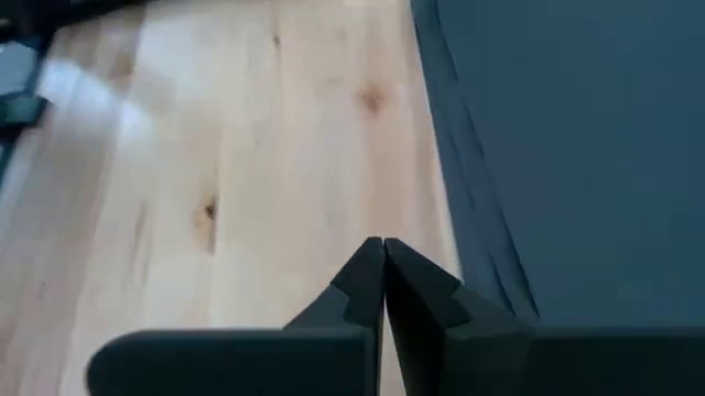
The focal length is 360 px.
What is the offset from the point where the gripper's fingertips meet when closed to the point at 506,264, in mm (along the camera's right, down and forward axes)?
(60, 11, 54)

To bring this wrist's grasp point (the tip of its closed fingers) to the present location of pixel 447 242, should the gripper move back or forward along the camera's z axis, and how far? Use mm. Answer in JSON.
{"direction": "forward", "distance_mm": 63}

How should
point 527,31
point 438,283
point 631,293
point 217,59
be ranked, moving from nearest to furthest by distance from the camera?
point 438,283 → point 631,293 → point 527,31 → point 217,59

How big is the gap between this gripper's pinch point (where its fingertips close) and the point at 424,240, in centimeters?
7.1

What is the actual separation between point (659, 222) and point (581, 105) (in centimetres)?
6.5

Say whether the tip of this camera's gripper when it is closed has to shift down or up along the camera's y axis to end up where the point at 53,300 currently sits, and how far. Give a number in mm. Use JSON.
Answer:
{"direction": "down", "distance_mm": 45}

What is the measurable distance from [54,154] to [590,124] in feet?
1.185

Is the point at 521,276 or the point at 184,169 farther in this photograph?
the point at 184,169

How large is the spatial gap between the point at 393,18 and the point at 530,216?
154 mm

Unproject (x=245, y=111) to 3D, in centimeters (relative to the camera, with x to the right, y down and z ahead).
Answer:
(-7.1, -5.8, 23.9)

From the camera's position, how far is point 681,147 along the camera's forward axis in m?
0.159

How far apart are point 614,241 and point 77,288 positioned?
29.4 centimetres

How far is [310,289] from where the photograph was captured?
0.596ft

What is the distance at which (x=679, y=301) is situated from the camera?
0.142 meters

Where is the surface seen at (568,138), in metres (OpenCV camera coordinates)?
(0.106, -0.030, 0.175)

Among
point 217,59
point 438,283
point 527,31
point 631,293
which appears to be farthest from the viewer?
point 217,59

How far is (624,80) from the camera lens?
6.99 inches

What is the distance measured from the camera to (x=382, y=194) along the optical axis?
19.1 centimetres

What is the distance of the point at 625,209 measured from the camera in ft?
0.520

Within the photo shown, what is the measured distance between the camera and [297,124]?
223 mm

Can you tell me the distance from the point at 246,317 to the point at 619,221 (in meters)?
0.183

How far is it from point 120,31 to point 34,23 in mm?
89

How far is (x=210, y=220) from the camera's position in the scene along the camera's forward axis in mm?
214

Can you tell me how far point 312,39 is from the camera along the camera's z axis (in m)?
0.247

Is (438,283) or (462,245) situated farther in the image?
(462,245)

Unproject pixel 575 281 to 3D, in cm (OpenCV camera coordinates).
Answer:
(9.7, 3.6, 15.4)

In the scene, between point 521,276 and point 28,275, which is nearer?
point 521,276
